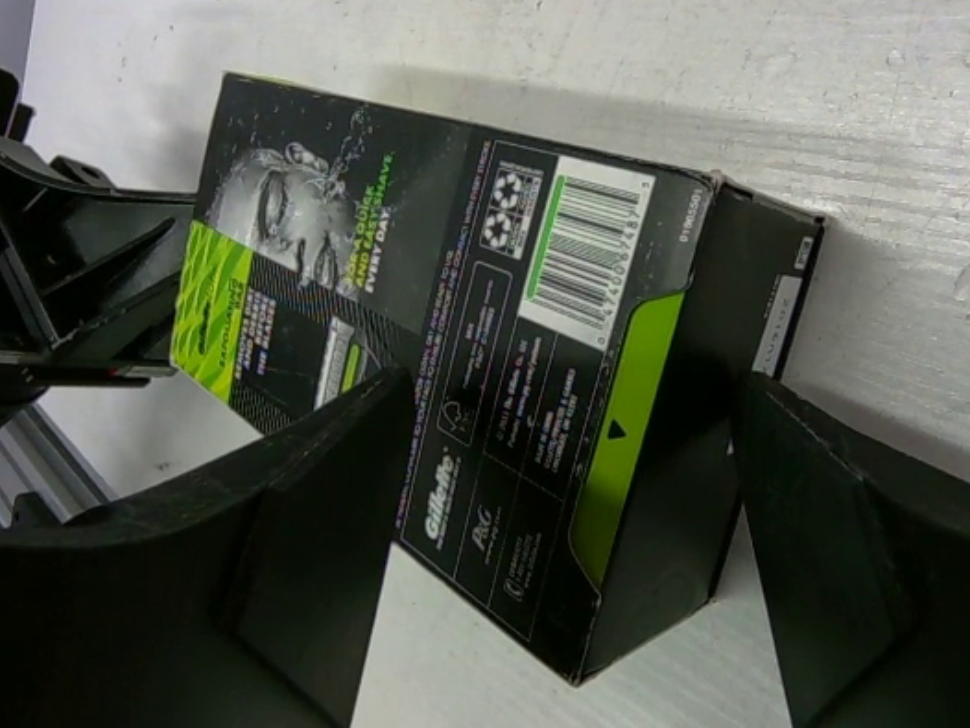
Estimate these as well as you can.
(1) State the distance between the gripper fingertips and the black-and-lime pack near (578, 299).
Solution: My estimate: 2.3 cm.
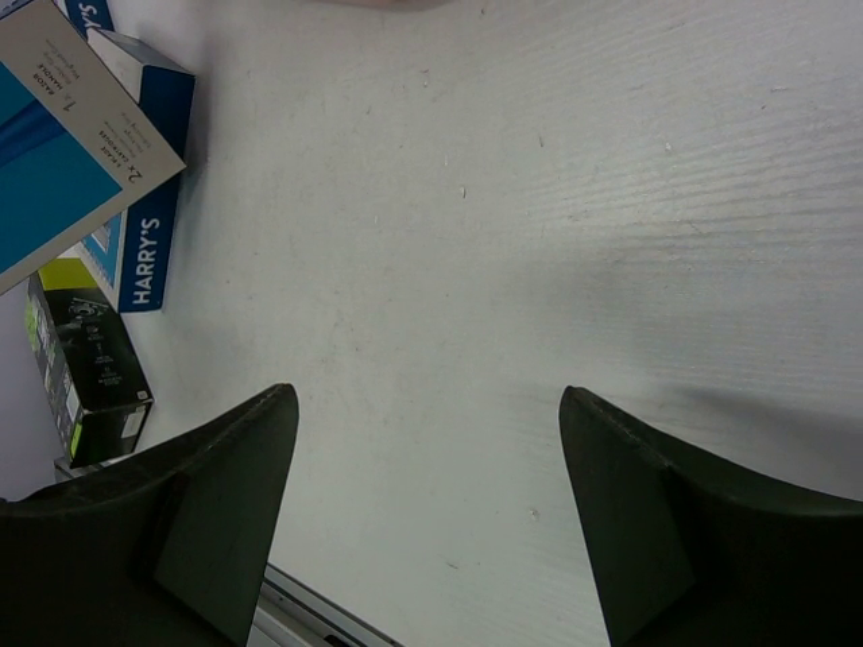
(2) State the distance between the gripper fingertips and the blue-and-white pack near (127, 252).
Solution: My estimate: 33.8 cm.
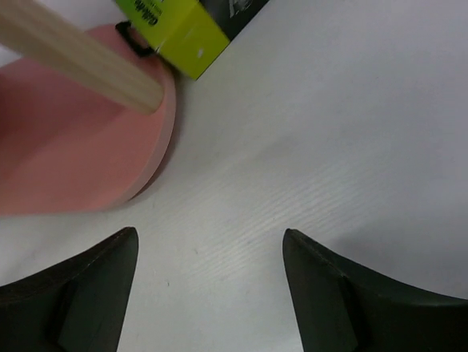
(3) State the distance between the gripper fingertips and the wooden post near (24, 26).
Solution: My estimate: 13.6 cm.
